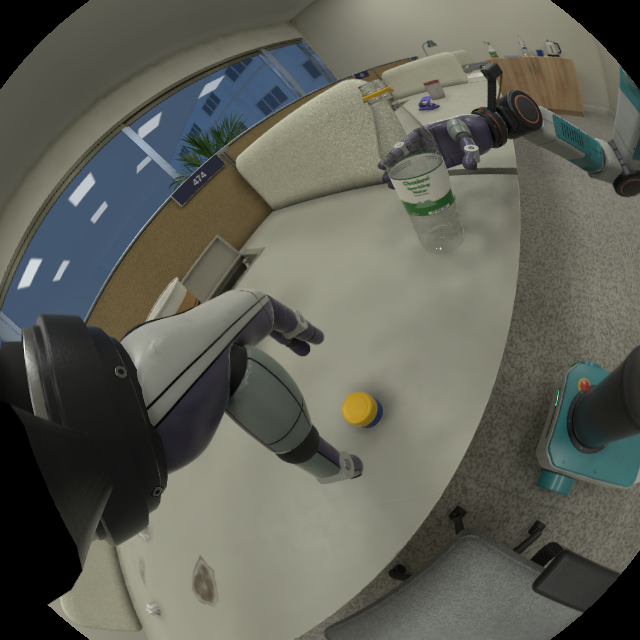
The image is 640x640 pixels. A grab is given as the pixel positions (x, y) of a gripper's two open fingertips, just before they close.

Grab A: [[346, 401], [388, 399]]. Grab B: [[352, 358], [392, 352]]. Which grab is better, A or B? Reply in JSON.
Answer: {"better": "A", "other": "misses"}

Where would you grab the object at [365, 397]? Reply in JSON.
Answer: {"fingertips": [[352, 435], [378, 388]]}

